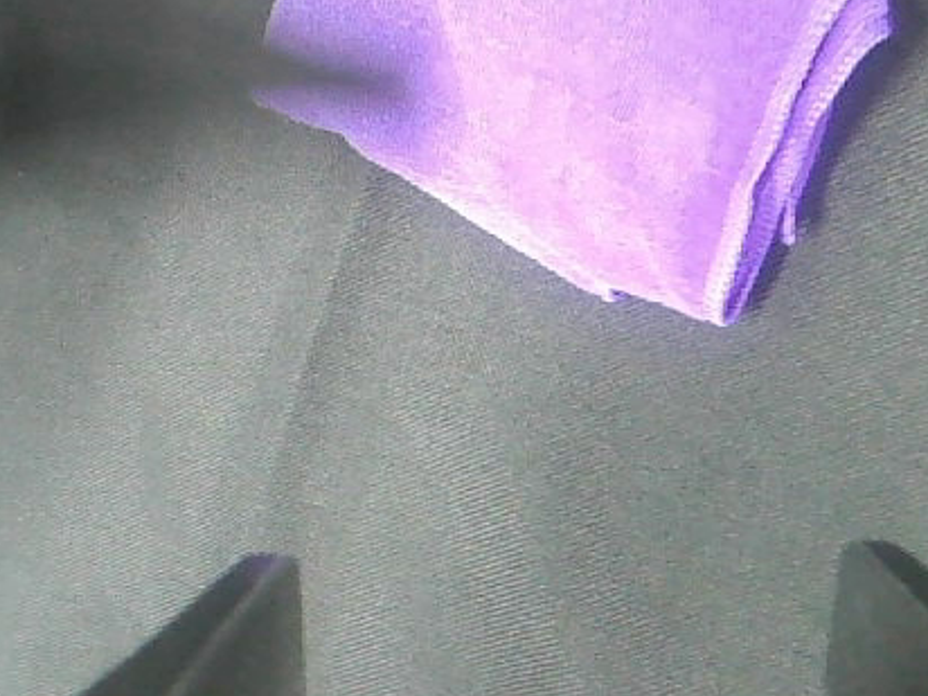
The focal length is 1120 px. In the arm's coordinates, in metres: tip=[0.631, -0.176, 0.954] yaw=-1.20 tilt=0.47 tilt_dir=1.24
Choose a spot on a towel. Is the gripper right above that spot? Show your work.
Towel: pixel (611, 30)
Going straight down, the gripper lands at: (812, 404)
Gap right in the picture ≈ -0.055 m
Gap up in the picture ≈ 0.104 m
Picture right, in the arm's axes = (cos(yaw), sin(yaw)) = (cos(-1.20), sin(-1.20)) = (0.362, -0.932)
Picture up, in the arm's axes = (-sin(yaw), cos(yaw)) = (0.932, 0.362)
Move = gap right · picture right + gap up · picture up = -0.055 · (0.362, -0.932) + 0.104 · (0.932, 0.362) = (0.077, 0.089) m
Goal = tip + move = (0.631, -0.176) + (0.077, 0.089) = (0.708, -0.087) m
Length of the move = √(0.077² + 0.089²) = 0.118 m
Lined up (within 0.02 m)? 0.118 ≥ 0.02, so no
